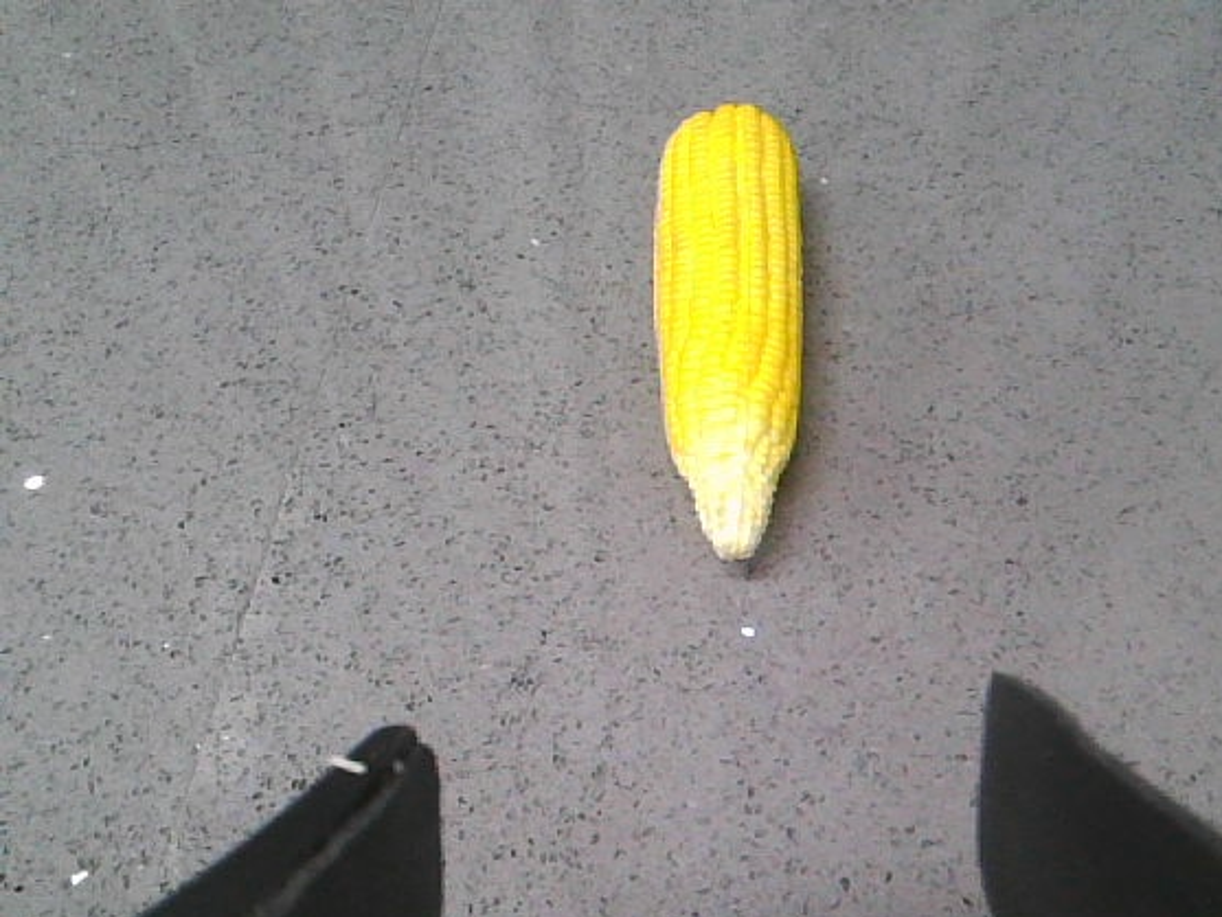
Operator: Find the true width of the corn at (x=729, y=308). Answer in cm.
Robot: 4.5 centimetres
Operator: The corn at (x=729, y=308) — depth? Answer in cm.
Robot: 33.7 centimetres
